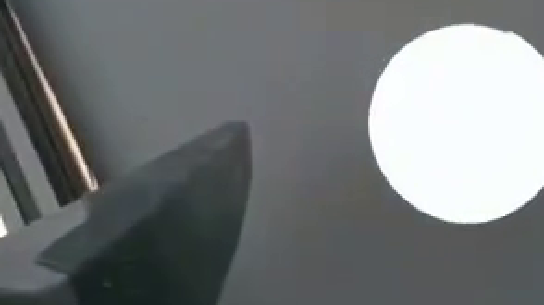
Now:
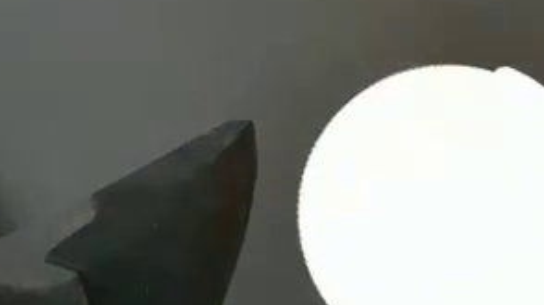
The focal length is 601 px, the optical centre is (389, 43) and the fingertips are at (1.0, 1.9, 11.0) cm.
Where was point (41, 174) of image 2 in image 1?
[146, 127]
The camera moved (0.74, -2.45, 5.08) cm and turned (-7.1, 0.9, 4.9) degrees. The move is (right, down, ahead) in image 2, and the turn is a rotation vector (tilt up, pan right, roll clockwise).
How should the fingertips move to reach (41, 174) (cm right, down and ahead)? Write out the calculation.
Same point in image 1: (146, 127)
Lens distortion: small
Without the rotation = (146, 127) rotated by (7.1, -0.9, -4.9) degrees = (143, 73)
Parallax in x = 143 - 41 = 102 px
Pixels from centre = 143 - 389 = -246 px
Depth = (focal length * move right - pixels from centre * move ahead) / parallax = (601 * 0.74 - (-246) * 5.08) / 102 = (444.74 - (-1249.68)) / 102 = 1694.42 / 102 = 16.6 cm
Right of the camera = (x - centre x) * depth / focal length = (41 - 389) * 16.6 / 601 = -9.6 cm
Down from the camera = (y - centre y) * depth / focal length = (174 - 43) * 16.6 / 601 = 3.6 cm
Offset = (right, down, depth) - fingertips = (-9.6, 3.6, 16.6) - (1.0, 1.9, 11.0) = (-10.6, 1.7, 5.6) cm
Would closing now pinch that exact spot? no
